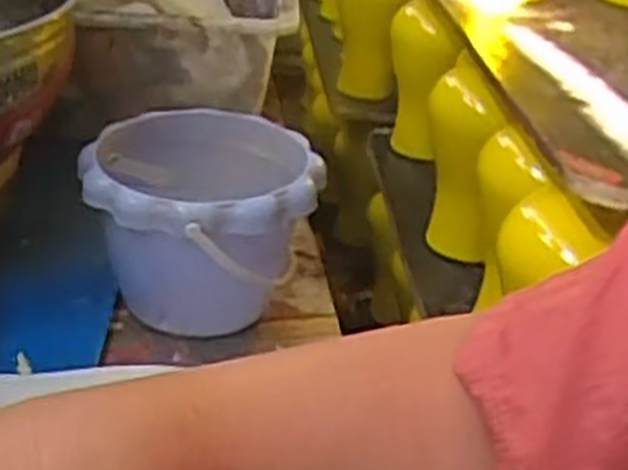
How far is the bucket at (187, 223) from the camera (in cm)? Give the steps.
Edge pixels: (77, 176), (326, 176)
Actual span ≈ 16.9 cm
Apparent span = 326 - 77 = 249 px
Focal length ≈ 970 px
Distance = focal length * actual span / apparent span = 970 * 16.9 / 249 = 65.8 cm
